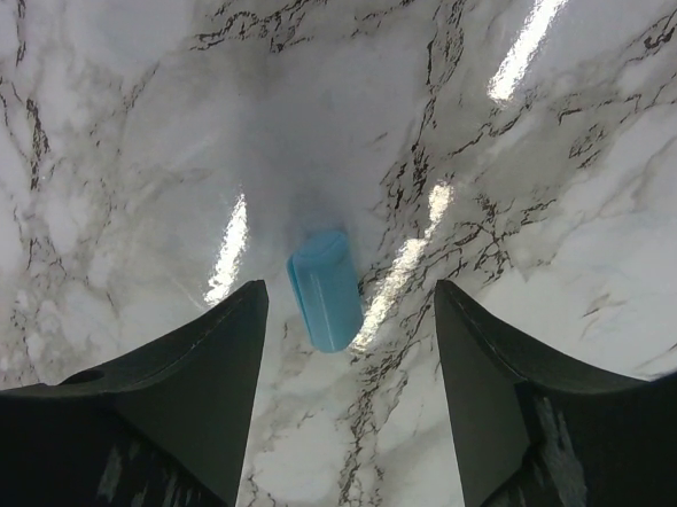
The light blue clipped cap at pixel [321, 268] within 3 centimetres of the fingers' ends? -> yes
